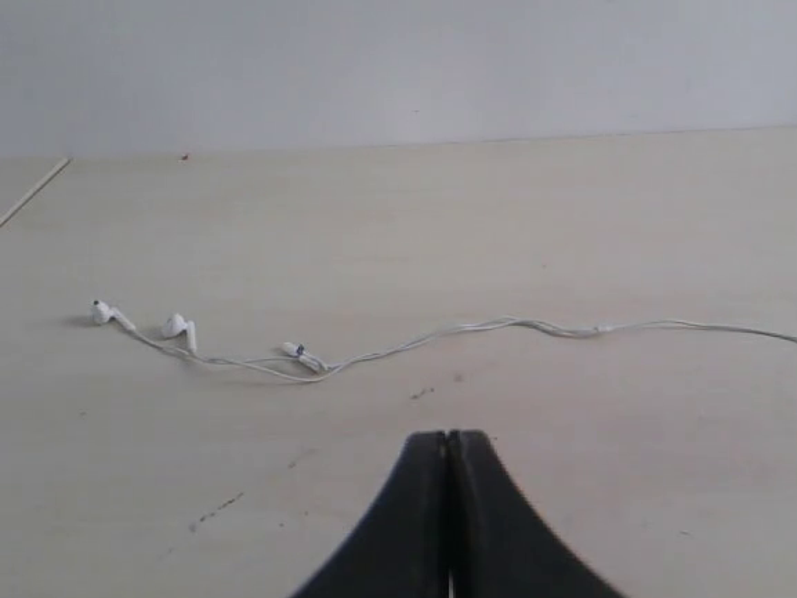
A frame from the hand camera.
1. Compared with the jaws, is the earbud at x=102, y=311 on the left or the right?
left
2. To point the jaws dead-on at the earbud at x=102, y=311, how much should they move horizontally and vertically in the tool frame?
23.2 cm left and 9.9 cm down
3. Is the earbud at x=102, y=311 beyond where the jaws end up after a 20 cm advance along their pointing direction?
yes
